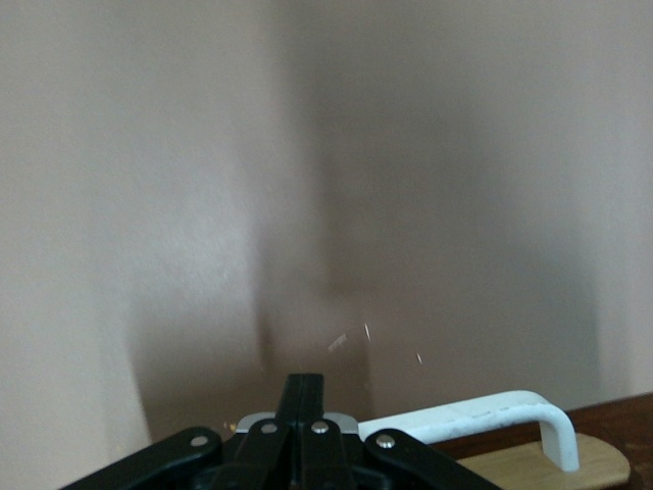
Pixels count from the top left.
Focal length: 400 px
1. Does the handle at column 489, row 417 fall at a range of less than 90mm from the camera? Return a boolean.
false
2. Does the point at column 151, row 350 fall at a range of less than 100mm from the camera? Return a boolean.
false
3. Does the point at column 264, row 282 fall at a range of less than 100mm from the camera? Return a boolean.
false
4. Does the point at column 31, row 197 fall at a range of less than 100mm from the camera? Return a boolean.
false
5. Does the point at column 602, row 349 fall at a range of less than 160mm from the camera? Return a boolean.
false
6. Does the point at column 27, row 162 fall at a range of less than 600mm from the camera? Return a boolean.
true
